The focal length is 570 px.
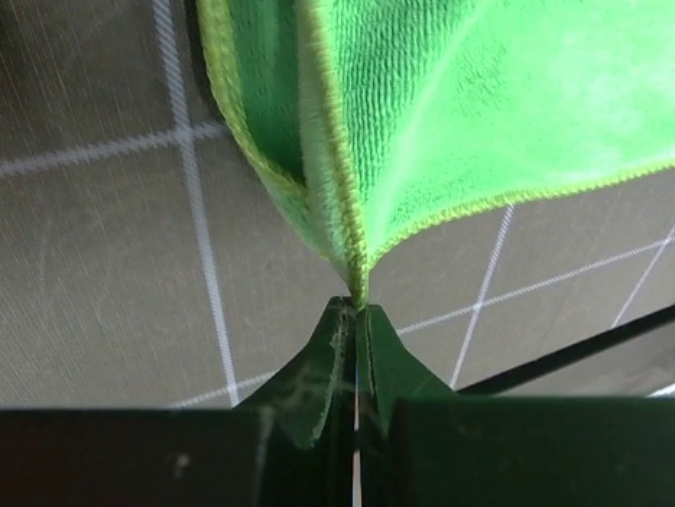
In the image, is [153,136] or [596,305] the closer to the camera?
[153,136]

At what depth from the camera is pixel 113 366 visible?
175 millimetres

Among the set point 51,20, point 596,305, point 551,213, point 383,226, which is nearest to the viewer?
point 51,20

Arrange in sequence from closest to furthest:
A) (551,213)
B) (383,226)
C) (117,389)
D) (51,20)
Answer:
(51,20) → (383,226) → (117,389) → (551,213)

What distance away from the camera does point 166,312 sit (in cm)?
16.7

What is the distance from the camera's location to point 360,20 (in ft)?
0.379

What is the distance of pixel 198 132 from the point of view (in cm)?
13.0

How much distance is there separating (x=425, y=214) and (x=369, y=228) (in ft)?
0.076

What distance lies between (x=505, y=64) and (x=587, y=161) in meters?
0.056

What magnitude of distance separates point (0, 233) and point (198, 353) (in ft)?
0.244

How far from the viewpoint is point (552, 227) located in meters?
0.216

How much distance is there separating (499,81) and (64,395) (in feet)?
0.506

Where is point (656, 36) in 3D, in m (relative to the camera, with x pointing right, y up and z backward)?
(0.090, 0.061, -0.152)

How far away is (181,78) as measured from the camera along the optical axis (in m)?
0.120

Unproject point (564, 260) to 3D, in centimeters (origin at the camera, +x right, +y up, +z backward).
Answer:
(9.8, -0.3, -23.9)

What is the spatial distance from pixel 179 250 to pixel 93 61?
5.6 centimetres

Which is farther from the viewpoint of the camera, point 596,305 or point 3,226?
point 596,305

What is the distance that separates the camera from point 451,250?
20.1cm

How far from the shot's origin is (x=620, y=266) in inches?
10.45

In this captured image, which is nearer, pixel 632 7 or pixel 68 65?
pixel 68 65

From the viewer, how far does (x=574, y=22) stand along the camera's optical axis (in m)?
0.138

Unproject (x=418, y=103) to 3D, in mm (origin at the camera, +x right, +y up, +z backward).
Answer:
(19, 35, -130)

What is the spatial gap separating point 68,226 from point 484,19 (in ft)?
0.350
